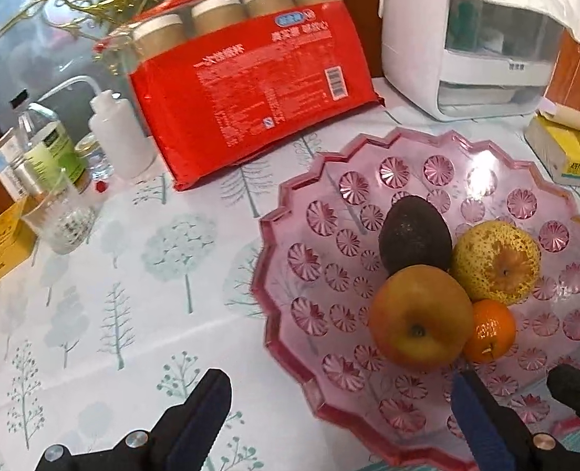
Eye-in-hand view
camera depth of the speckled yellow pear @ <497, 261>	188 millimetres.
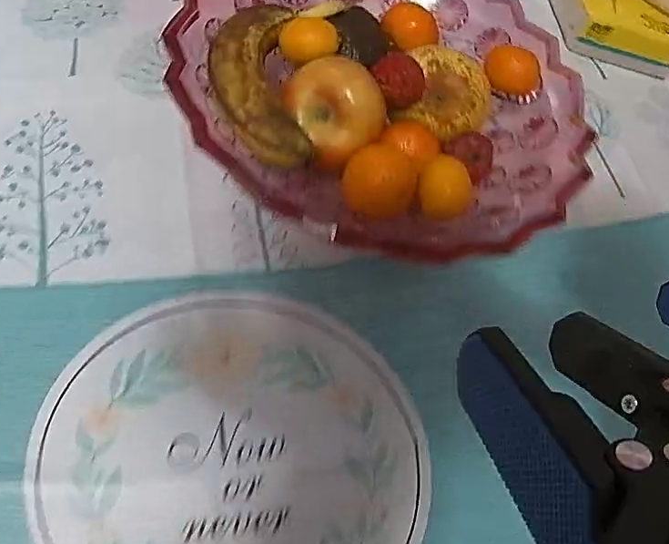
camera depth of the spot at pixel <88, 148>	322 millimetres.
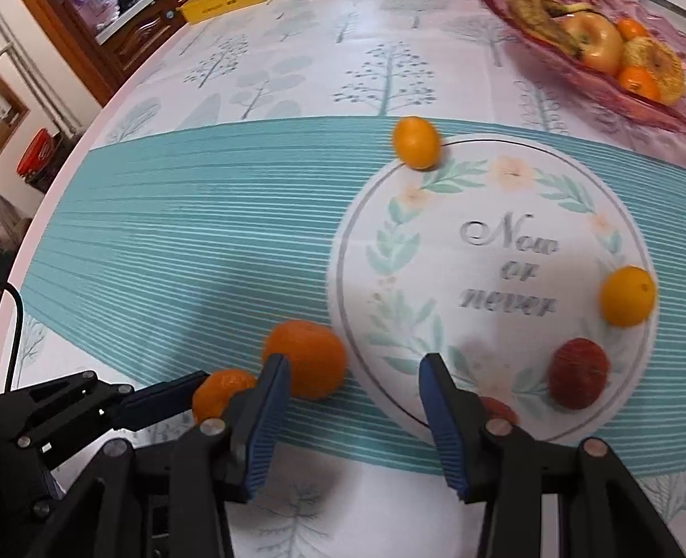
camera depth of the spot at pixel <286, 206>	220 millimetres.
